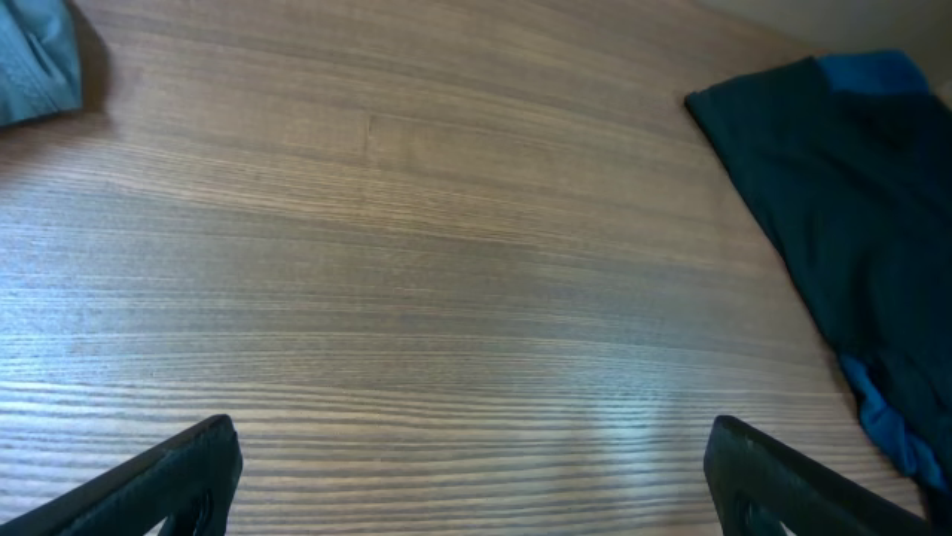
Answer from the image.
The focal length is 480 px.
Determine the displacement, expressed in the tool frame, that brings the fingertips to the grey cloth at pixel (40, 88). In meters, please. left 0.257, up 0.043 and forward 0.228
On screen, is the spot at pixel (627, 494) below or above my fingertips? below
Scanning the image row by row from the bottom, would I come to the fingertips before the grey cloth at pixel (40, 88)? yes
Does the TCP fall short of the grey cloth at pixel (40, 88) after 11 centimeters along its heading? yes
